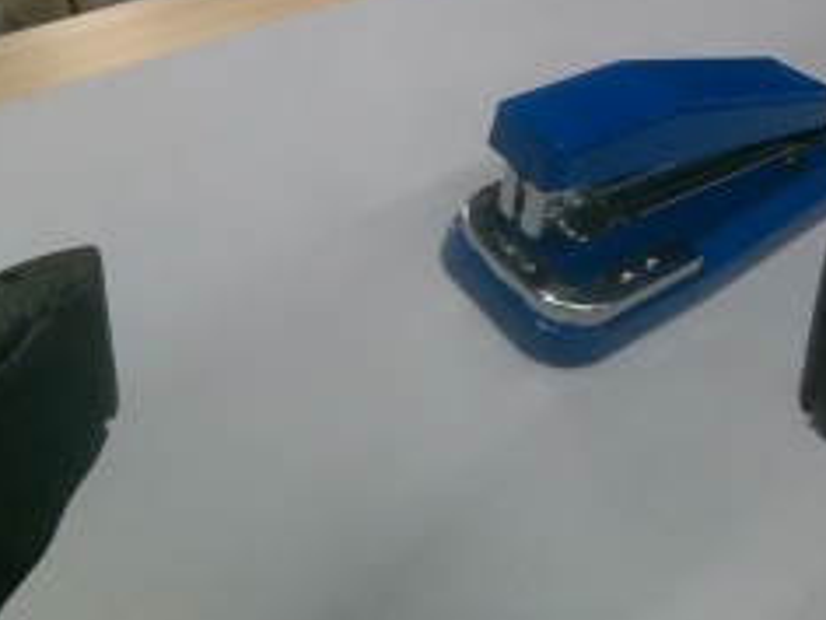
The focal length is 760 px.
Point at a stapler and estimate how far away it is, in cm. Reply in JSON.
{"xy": [684, 159], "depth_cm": 19.3}
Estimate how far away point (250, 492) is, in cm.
16.6
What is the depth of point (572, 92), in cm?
17.8
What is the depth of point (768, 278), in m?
0.211
